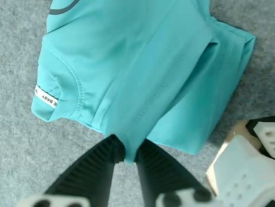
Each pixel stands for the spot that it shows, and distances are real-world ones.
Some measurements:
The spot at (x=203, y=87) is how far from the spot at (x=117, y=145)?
The Euclidean distance from the spot at (x=117, y=145) to the spot at (x=203, y=87) measures 96 mm.

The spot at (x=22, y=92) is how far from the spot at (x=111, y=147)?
The Euclidean distance from the spot at (x=111, y=147) to the spot at (x=22, y=92) measures 200 mm.

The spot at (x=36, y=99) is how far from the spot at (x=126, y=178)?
The Euclidean distance from the spot at (x=126, y=178) to the spot at (x=36, y=99) measures 142 mm.

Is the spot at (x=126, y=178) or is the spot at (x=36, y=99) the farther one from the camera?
Between the spot at (x=126, y=178) and the spot at (x=36, y=99), the more distant from the lens is the spot at (x=126, y=178).

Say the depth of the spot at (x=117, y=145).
The range from the camera to the spot at (x=117, y=145) is 116 mm.

